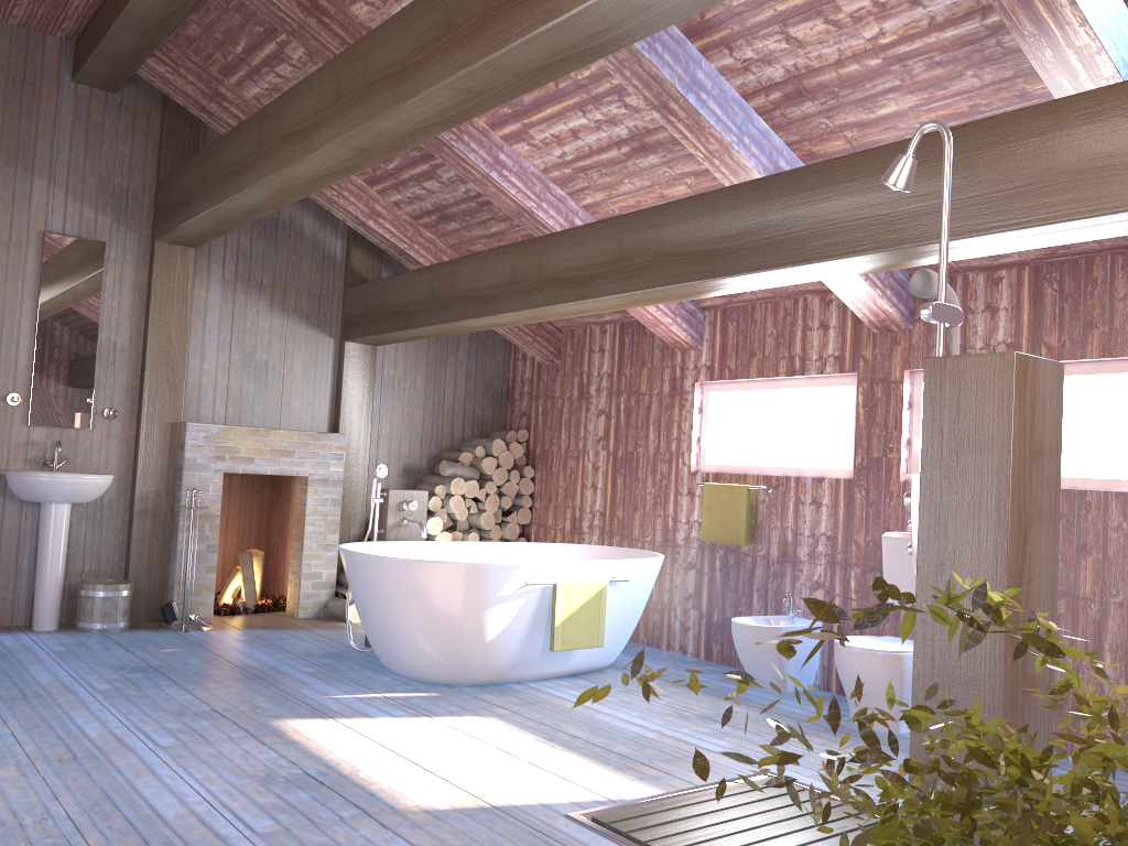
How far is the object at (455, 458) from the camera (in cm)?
760.8
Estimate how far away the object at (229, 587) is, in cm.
711.0
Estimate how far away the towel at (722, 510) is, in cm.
592.7
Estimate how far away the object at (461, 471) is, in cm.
739.8
